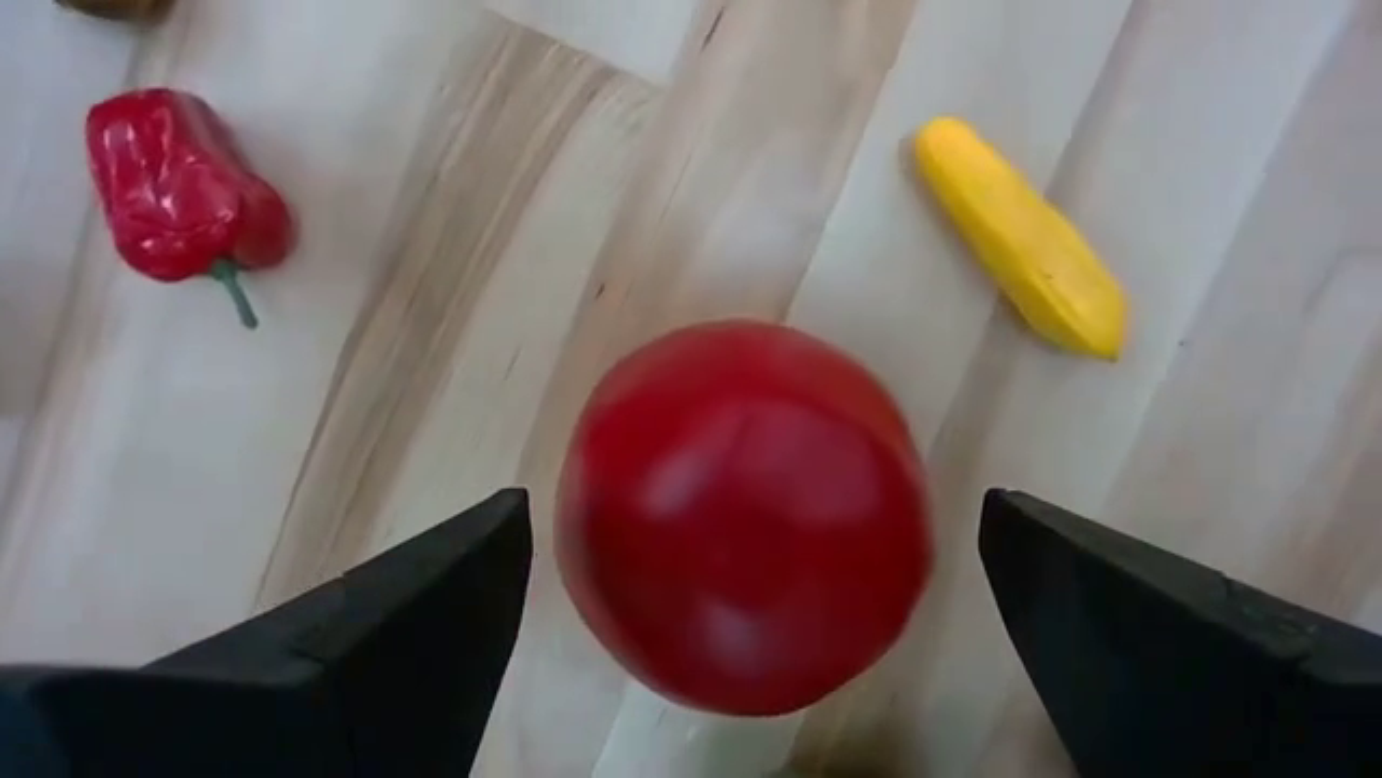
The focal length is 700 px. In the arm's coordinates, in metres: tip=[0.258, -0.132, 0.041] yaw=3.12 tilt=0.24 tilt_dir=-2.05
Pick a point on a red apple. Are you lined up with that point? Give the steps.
Red apple: at (743, 515)
Spot straight below the gripper: (761, 517)
Offset right in the image ≈ -0.003 m
Offset up in the image ≈ 0.001 m
Image right, in the arm's axes = (cos(yaw), sin(yaw)) = (cos(3.12), sin(3.12)) = (-1.000, 0.022)
Image up, in the arm's axes = (-sin(yaw), cos(yaw)) = (-0.022, -1.000)
Move = offset right · image right + offset up · image up = -0.003 · (-1.000, 0.022) + 0.001 · (-0.022, -1.000) = (0.003, -0.001) m
Target = tip + move = (0.258, -0.132) + (0.003, -0.001) = (0.261, -0.133) m
Length of the move = √(0.003² + (-0.001)²) = 0.003 m
Lined up (within 0.02 m)? 0.003 < 0.02, so yes
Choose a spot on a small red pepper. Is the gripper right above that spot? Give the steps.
Small red pepper: at (178, 178)
Spot straight below the gripper: (761, 517)
Offset right in the image ≈ -0.099 m
Offset up in the image ≈ 0.056 m
Image right, in the arm's axes = (cos(yaw), sin(yaw)) = (cos(3.12), sin(3.12)) = (-1.000, 0.022)
Image up, in the arm's axes = (-sin(yaw), cos(yaw)) = (-0.022, -1.000)
Move = offset right · image right + offset up · image up = -0.099 · (-1.000, 0.022) + 0.056 · (-0.022, -1.000) = (0.098, -0.058) m
Target = tip + move = (0.258, -0.132) + (0.098, -0.058) = (0.356, -0.190) m
Length of the move = √(0.098² + (-0.058)²) = 0.114 m
Lined up (within 0.02 m)? 0.114 ≥ 0.02, so no
